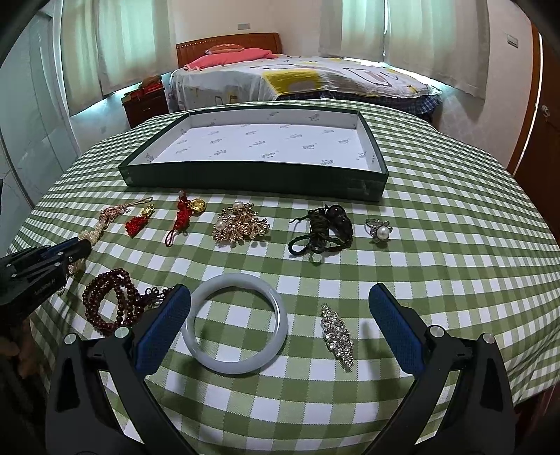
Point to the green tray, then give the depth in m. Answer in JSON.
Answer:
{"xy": [252, 180], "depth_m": 0.213}

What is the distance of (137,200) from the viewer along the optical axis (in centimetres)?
23.0

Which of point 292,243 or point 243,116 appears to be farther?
point 243,116

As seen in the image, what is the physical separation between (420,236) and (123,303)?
26.2 cm

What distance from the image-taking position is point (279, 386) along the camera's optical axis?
99 mm

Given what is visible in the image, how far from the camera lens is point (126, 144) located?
1.302 ft

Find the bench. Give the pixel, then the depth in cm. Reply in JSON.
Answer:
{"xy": [438, 245], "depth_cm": 16.3}

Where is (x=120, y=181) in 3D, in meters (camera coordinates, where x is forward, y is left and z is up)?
(0.271, 0.256, 0.070)

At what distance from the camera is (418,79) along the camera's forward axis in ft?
3.66

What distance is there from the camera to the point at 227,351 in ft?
0.38

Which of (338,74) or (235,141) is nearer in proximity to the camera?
(235,141)

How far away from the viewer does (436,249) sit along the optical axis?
16.1cm

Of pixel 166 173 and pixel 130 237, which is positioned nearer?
pixel 130 237

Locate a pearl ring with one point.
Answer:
(379,231)

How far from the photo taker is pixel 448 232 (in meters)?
0.17

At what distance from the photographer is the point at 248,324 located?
0.422 ft

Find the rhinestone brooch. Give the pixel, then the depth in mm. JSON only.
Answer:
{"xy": [338, 334], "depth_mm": 119}

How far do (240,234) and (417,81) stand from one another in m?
1.64

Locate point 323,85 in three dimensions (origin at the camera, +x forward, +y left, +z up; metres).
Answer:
(0.652, -0.158, 0.508)

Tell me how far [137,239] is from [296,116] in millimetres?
316

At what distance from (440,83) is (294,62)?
1.11 meters

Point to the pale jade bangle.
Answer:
[235, 324]
